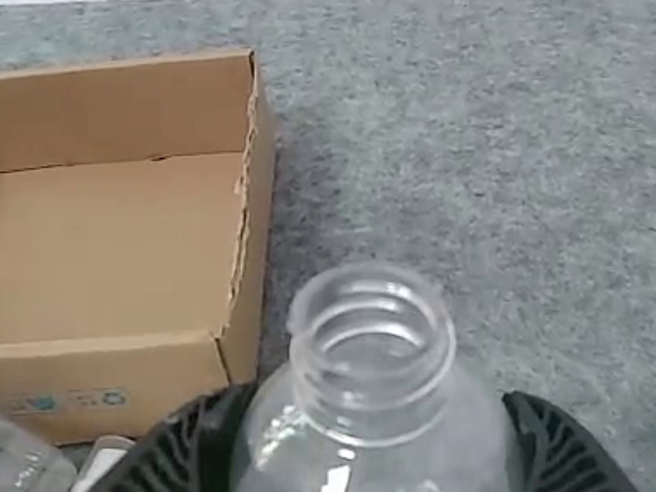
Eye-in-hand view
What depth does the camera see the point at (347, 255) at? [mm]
around 326 millimeters

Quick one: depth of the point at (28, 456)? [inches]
around 9.8 inches

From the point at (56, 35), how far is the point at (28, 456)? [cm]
around 31.0 centimeters

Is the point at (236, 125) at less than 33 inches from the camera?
yes

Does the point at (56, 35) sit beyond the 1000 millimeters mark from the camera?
no

